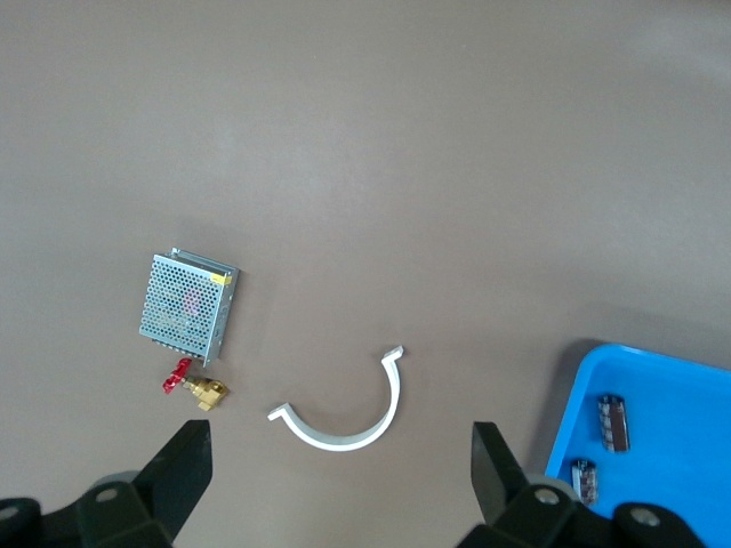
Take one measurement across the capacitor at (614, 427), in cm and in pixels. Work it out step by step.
Physical span: about 6.7 cm
Endpoints: (610, 393), (617, 451)
Span in pixels = sqrt((617 - 610)^2 + (451 - 393)^2) = 58 px
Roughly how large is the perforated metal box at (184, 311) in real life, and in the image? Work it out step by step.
Physical span: about 12.4 cm
Endpoints: (175, 349), (198, 256)
Span in pixels = sqrt((198 - 175)^2 + (349 - 256)^2) = 96 px
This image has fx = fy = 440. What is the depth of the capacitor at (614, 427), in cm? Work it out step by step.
Distance = focal length * physical span / span in pixels = 440 * 6.7 / 58 = 50.8 cm
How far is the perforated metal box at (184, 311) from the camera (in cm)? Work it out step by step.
Distance = focal length * physical span / span in pixels = 440 * 12.4 / 96 = 56.8 cm
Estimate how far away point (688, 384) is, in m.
0.518
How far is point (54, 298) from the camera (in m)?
0.630
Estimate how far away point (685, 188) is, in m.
0.491
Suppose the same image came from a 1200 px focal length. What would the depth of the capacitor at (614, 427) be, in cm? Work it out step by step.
Distance = focal length * physical span / span in pixels = 1200 * 6.7 / 58 = 138.6 cm
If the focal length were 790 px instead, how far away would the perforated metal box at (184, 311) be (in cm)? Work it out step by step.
Distance = focal length * physical span / span in pixels = 790 * 12.4 / 96 = 102.0 cm
